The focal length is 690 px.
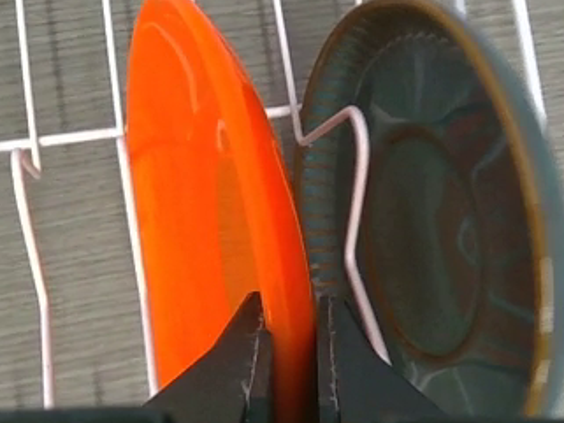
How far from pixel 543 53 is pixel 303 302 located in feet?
0.650

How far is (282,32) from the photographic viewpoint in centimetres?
26.6

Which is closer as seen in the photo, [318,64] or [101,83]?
[318,64]

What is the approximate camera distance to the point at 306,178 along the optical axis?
0.814ft

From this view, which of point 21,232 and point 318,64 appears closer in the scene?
point 318,64

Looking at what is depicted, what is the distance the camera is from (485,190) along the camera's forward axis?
16.7cm

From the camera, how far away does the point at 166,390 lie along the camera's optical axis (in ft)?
0.295

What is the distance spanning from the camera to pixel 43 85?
26.6cm

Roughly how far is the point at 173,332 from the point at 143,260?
1.14 inches

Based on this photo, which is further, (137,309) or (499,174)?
(137,309)

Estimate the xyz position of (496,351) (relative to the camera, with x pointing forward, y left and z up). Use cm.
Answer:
(16.7, -5.3, -3.5)

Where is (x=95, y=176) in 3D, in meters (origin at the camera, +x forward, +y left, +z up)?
(0.265, 0.071, 0.013)

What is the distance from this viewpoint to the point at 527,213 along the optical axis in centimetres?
13.9

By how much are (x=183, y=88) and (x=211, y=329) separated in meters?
0.071

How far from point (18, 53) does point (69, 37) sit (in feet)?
0.066

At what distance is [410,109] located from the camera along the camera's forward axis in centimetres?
19.6

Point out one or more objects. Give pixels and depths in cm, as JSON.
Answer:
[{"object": "dark teal-blue plate", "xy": [443, 218], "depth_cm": 18.9}, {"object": "orange plate", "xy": [209, 190], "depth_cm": 19.9}]

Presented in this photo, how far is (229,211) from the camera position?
18.7 centimetres
